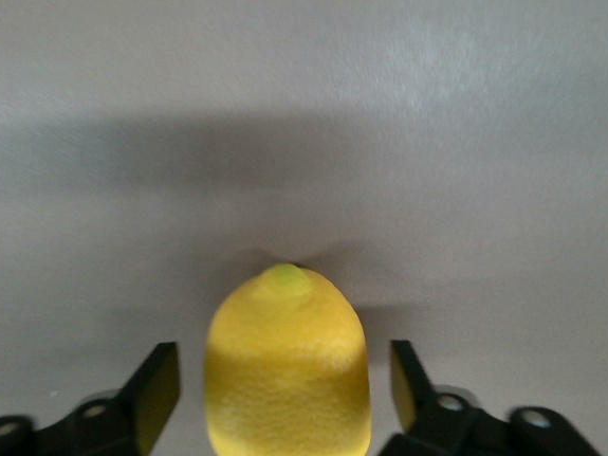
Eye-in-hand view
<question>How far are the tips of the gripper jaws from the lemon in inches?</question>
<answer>1.5</answer>
